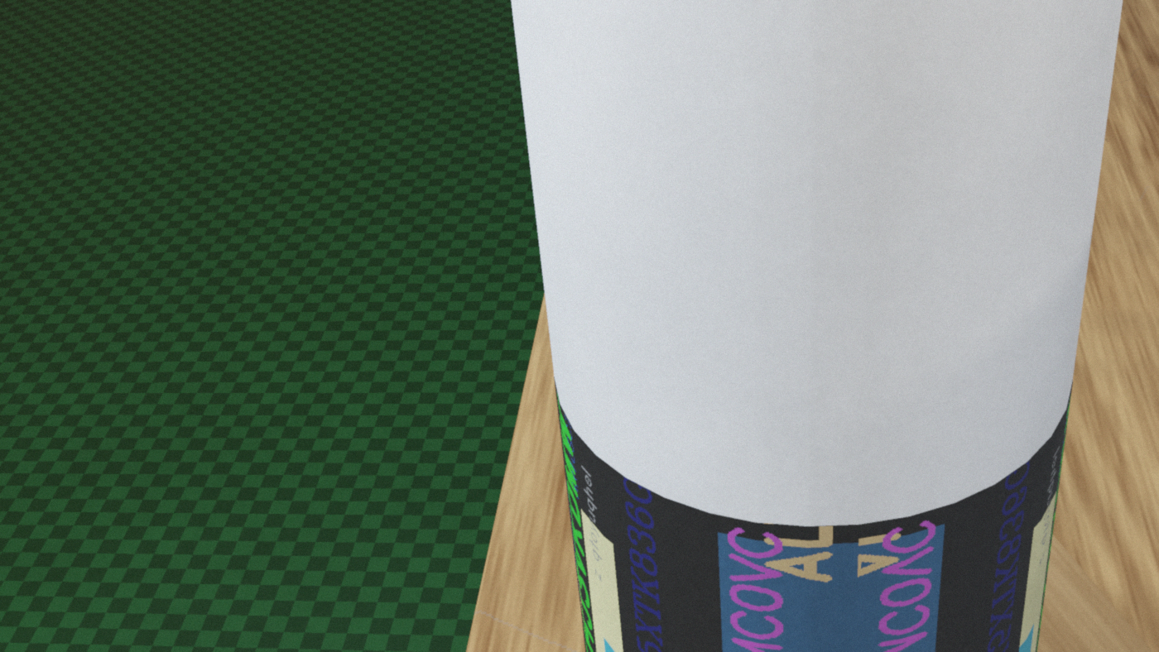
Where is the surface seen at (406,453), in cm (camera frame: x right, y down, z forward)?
(-19.5, 14.3, 170.0)

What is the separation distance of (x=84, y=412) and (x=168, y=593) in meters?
0.363

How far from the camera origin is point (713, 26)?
0.184 meters

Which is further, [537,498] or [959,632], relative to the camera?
[537,498]

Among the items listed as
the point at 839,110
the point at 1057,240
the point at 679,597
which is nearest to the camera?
the point at 839,110

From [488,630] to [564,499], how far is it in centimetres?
5.7

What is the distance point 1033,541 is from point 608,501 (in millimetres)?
71

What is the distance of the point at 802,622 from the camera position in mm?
237

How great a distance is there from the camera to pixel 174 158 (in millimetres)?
2340

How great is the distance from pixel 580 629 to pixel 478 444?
4.215 feet

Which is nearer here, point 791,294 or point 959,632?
point 791,294

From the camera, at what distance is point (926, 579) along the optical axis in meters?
0.235

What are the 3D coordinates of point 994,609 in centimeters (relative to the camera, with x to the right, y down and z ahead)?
(6.8, 4.7, 24.8)

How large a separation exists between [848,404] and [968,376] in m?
0.018

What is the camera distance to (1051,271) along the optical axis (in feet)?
0.703

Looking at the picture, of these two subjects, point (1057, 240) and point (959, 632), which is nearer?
point (1057, 240)

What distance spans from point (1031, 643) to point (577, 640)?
173mm

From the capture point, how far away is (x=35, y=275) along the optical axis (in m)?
2.086

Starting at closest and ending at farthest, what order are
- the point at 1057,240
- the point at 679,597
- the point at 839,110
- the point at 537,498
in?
the point at 839,110 → the point at 1057,240 → the point at 679,597 → the point at 537,498

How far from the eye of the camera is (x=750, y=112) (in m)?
0.188

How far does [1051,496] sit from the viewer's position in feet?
0.823

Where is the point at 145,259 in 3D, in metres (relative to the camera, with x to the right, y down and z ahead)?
(-0.604, -0.093, 2.096)

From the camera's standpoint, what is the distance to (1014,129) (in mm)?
194
